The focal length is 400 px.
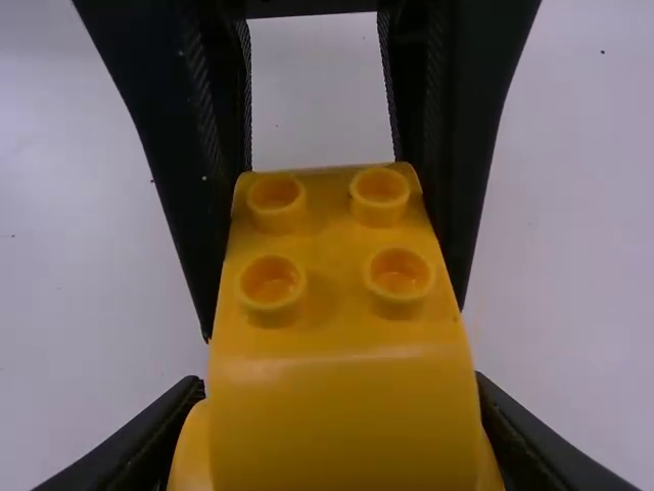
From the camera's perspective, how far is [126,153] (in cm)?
16.8

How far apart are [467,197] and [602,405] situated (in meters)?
0.085

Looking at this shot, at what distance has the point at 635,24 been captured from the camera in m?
0.300

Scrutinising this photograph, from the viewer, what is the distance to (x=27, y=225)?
14.0 centimetres

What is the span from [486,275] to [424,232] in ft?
0.260

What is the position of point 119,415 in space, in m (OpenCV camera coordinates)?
(-0.053, 0.042, 0.100)

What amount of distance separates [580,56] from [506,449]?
280 millimetres

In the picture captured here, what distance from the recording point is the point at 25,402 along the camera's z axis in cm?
10.1

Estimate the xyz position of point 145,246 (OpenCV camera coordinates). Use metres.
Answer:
(-0.062, -0.001, 0.136)

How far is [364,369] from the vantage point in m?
0.055

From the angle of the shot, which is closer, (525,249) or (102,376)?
(102,376)

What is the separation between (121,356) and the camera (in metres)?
0.110

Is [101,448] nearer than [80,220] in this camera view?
Yes

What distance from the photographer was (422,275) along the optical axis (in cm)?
6.1

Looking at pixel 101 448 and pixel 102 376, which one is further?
pixel 102 376

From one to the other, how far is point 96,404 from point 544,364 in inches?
4.84

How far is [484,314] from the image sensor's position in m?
0.125
